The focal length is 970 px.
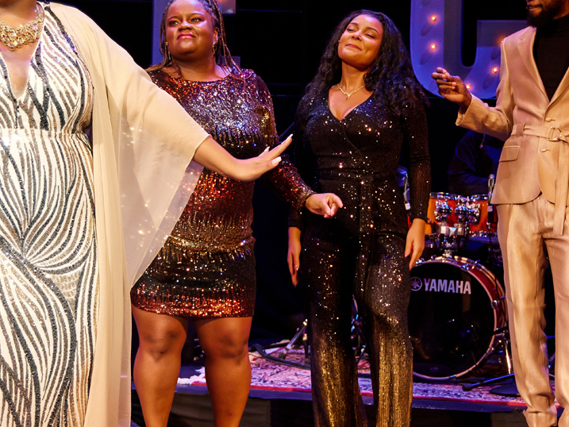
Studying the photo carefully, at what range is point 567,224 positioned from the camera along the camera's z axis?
4061 mm

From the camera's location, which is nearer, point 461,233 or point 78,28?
point 78,28

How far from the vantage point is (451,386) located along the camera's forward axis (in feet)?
19.7

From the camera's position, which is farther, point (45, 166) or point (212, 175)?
point (212, 175)

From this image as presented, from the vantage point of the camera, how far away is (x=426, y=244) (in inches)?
250

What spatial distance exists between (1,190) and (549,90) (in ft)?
8.90

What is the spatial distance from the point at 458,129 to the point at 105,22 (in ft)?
9.56

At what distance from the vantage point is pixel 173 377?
3.71 meters

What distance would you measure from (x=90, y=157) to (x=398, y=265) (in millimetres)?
1797

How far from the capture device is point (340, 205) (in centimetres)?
327

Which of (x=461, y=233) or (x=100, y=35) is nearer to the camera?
(x=100, y=35)

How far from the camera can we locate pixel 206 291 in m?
3.62

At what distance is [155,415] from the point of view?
3670 mm

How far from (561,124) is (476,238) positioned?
2.24 metres

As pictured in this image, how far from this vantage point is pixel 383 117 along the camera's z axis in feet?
12.7

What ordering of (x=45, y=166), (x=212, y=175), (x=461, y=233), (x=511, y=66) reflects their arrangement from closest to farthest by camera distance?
(x=45, y=166) < (x=212, y=175) < (x=511, y=66) < (x=461, y=233)

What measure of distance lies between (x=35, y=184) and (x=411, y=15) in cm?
539

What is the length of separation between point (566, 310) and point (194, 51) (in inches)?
72.0

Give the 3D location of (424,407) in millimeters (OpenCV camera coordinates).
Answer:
(662, 924, 4662)

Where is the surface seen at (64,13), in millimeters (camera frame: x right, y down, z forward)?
(-559, -507, 2439)

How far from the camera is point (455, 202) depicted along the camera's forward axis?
6149 mm

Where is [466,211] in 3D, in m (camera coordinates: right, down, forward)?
(1.13, -0.01, 6.13)

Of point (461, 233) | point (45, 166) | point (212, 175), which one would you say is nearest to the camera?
point (45, 166)
